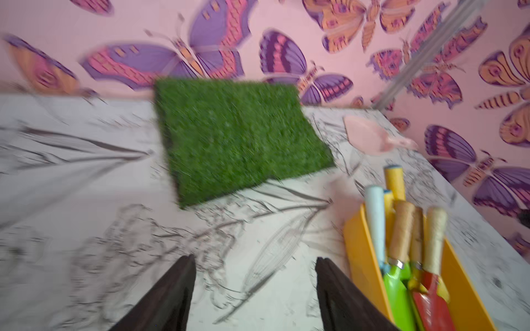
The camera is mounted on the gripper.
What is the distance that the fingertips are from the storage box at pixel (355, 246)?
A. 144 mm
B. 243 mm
B.

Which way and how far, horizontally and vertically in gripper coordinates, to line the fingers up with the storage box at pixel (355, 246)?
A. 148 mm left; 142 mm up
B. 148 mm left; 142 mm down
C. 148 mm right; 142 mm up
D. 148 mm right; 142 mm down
D.

